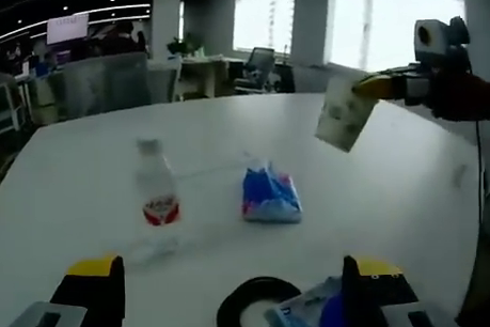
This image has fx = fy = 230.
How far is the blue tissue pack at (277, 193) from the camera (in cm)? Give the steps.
Physical size: about 9.8 cm
Opposite edges: (243, 193), (296, 193)
Size in pixels = 296 - 243 = 53 px
Depth = focal length * physical size / size in pixels = 230 * 9.8 / 53 = 42.5 cm
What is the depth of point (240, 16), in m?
4.12
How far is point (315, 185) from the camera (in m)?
0.46
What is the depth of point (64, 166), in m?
0.49
